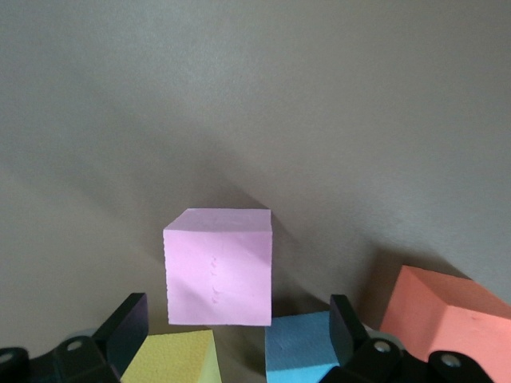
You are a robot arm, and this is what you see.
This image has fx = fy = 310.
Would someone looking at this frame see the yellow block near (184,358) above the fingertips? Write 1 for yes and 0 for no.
0.
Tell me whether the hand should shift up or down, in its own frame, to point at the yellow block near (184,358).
To aim directly at the yellow block near (184,358), the end effector must shift, in its own frame, down.
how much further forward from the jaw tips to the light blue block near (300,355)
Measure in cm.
The light blue block near (300,355) is 3.5 cm ahead.
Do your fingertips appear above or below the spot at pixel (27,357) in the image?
In the image, the fingertips are above the spot at pixel (27,357).
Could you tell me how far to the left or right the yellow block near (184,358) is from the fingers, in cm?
For the yellow block near (184,358): 4.3 cm to the left.
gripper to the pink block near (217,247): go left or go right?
My answer: left.
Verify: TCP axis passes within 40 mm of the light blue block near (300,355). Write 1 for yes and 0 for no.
0
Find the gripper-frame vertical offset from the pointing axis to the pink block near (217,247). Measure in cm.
For the arm to point straight at the pink block near (217,247), its up/down shift in the end effector's frame is 3.1 cm up.
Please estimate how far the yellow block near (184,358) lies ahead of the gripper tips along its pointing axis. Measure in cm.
The yellow block near (184,358) is 5.3 cm ahead.
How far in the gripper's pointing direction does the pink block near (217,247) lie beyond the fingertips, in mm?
Approximately 15 mm.
